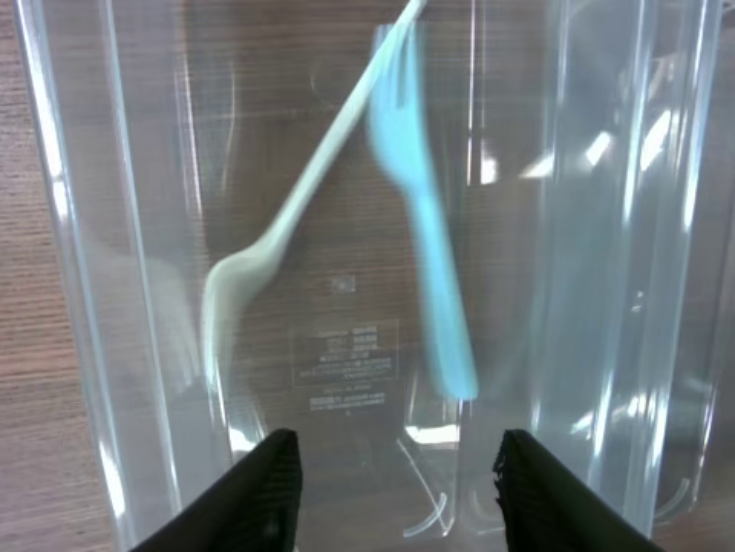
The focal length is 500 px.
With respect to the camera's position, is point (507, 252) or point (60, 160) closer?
point (60, 160)

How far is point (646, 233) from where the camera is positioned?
0.764 feet

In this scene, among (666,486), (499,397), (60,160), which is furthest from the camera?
(666,486)

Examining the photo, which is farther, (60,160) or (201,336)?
(201,336)

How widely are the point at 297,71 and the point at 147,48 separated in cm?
5.4

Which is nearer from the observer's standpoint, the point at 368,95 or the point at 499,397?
the point at 368,95

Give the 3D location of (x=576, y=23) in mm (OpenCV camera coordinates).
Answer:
(88, -106, 203)

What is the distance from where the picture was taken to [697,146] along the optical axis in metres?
0.225

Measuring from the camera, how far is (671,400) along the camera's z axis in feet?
0.859

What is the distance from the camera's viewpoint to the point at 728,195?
234 mm

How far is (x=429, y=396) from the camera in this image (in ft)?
0.787

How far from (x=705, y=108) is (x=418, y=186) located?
14.2 centimetres

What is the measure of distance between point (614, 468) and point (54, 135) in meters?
0.310

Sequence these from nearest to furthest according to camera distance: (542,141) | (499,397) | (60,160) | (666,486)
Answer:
(60,160) < (542,141) < (499,397) < (666,486)

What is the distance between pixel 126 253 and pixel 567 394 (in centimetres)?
21.7

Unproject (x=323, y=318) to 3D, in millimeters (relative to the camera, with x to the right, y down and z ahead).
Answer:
(-19, 19, 223)

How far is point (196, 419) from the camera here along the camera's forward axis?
8.96 inches

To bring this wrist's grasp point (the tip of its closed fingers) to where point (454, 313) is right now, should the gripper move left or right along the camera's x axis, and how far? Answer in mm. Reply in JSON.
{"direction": "right", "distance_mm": 34}

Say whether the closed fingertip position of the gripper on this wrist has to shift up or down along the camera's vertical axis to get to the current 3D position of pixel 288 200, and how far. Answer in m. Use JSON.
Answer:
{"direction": "up", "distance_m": 0.065}

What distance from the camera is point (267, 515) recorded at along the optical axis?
7.6cm

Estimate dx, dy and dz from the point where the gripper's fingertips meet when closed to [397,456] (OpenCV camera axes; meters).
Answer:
(0.009, 0.055, 0.151)

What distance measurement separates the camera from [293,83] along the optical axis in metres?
0.196

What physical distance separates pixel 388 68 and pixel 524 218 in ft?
0.290

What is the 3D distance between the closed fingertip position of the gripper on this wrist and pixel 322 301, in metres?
0.130

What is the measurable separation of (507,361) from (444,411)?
40mm

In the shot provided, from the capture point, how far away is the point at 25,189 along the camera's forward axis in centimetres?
19.5

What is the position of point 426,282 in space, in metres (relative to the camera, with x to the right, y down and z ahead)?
(0.027, 0.003, 0.224)
